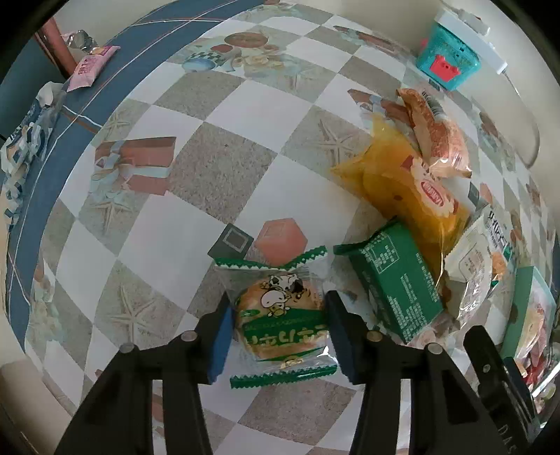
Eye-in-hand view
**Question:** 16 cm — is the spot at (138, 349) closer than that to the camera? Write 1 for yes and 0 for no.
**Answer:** 1

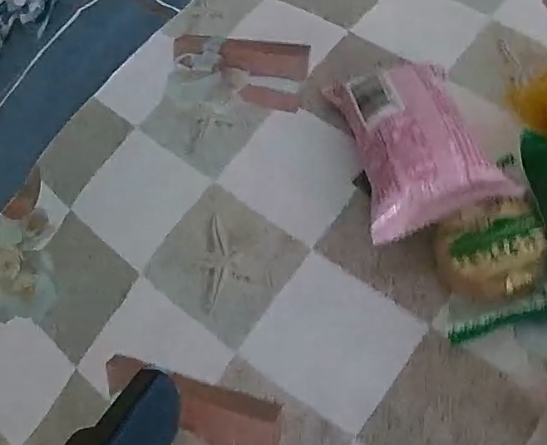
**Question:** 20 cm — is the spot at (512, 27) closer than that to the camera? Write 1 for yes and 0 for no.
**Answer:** 0

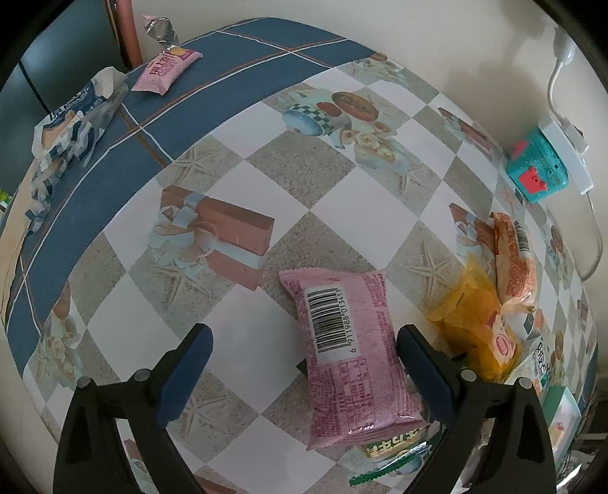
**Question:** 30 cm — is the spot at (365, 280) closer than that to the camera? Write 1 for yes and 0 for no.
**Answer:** 1

